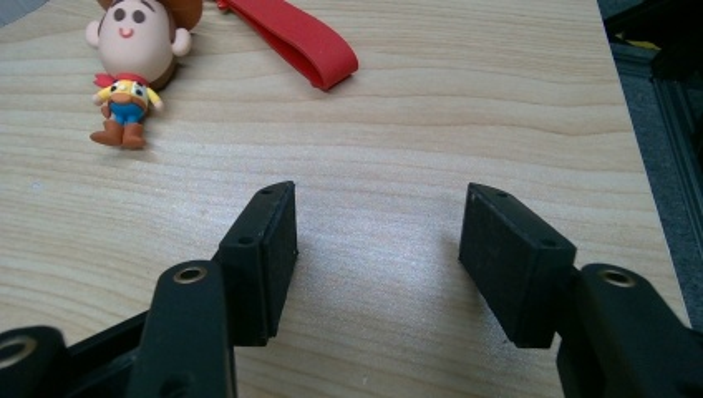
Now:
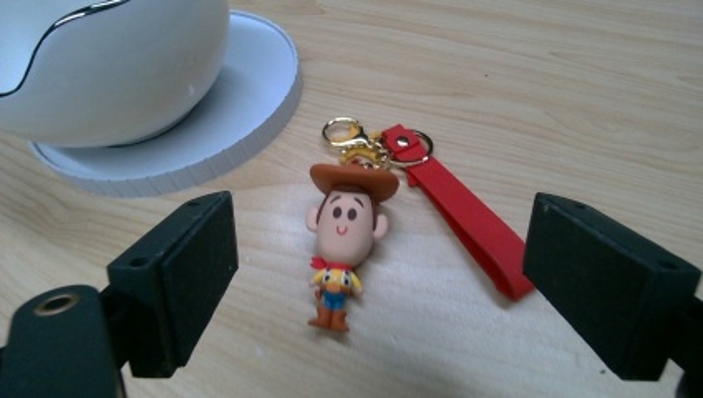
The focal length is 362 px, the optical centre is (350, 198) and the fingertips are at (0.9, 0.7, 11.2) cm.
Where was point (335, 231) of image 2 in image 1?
[118, 34]
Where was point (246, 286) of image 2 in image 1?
[22, 130]
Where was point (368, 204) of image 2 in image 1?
[162, 12]
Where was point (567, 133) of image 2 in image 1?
out of view
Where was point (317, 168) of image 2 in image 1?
out of view
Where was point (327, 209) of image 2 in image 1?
[108, 16]
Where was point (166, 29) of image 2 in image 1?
out of view
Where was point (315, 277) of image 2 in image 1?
[100, 93]
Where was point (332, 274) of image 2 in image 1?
[119, 84]
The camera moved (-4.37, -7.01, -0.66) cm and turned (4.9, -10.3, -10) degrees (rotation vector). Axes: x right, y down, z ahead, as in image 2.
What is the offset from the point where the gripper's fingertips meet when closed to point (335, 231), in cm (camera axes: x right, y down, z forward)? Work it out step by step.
In image 1: (118, 34)
Lens distortion: small
Corrected for the turn = (118, 34) rotated by (-4.9, 10.3, 10) degrees = (232, 54)
Shift in y = 54 − 231 = -177 px
Pixels from centre = 54 − 198 = -144 px
Depth = (focal length × move down − pixels from centre × move ahead) / shift = (362 × (-7.01) − (-144) × (-0.66)) / (-177) = (-2537.62 − 95.04) / (-177) = -2632.66 / (-177) = 14.9 cm
Right of the camera = (x − centre x) × depth / focal length = (335 − 350) × 14.9 / 362 = -0.6 cm
Down from the camera = (y − centre y) × depth / focal length = (231 − 198) × 14.9 / 362 = 1.4 cm
From the fingertips = (right, down, depth) − fingertips = (-0.6, 1.4, 14.9) − (0.9, 0.7, 11.2) = (-1.5, 0.7, 3.7) cm
Would the fingertips close on that exact spot? no
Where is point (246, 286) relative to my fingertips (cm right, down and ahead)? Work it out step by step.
In image 1: (22, 130)
Lens distortion: small
Corrected for the turn = (22, 130) rotated by (-4.9, 10.3, 10) degrees = (140, 125)
Shift in y = 125 − 286 = -161 px
Pixels from centre = 125 − 198 = -73 px
Depth = (focal length × move down − pixels from centre × move ahead) / shift = (362 × (-7.01) − (-73) × (-0.66)) / (-161) = (-2537.62 − 48.18) / (-161) = -2585.8 / (-161) = 16.1 cm
Right of the camera = (x − centre x) × depth / focal length = (246 − 350) × 16.1 / 362 = -4.6 cm
Down from the camera = (y − centre y) × depth / focal length = (286 − 198) × 16.1 / 362 = 3.9 cm
From the fingertips = (right, down, depth) − fingertips = (-4.6, 3.9, 16.1) − (0.9, 0.7, 11.2) = (-5.5, 3.2, 4.9) cm
Would the fingertips close on that exact spot? no
